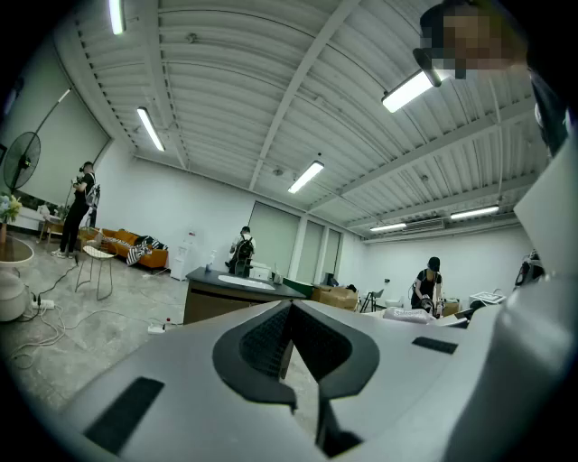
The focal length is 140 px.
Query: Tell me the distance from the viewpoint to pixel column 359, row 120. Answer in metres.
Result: It's 1.45 meters away.
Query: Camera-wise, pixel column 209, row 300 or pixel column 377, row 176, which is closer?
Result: Pixel column 209, row 300 is in front.
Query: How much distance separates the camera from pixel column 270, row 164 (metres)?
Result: Its depth is about 2.87 meters.
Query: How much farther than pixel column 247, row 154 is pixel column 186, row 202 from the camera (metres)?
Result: Something like 0.55 meters.
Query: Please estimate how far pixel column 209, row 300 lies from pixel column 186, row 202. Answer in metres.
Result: Best guess: 3.53 meters.
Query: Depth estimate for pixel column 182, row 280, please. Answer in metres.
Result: 2.55 meters from the camera.
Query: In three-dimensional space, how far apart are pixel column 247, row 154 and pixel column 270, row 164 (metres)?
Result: About 0.54 meters apart.
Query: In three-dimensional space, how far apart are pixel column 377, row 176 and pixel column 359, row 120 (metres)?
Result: Close to 1.14 meters.
